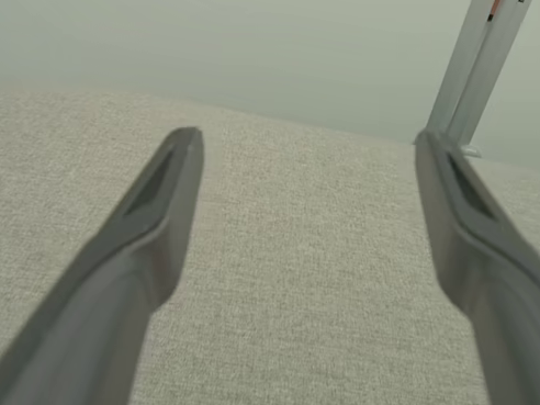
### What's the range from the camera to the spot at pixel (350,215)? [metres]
The spot at pixel (350,215) sits about 0.364 metres away.

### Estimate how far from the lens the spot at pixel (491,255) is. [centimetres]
Depth: 7.5 centimetres.

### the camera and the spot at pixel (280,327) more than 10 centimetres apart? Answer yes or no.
yes

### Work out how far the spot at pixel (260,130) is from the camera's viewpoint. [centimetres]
45.9 centimetres from the camera.

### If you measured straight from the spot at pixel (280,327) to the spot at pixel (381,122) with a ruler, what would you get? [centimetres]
56.0 centimetres

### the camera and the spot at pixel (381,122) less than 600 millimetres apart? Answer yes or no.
no

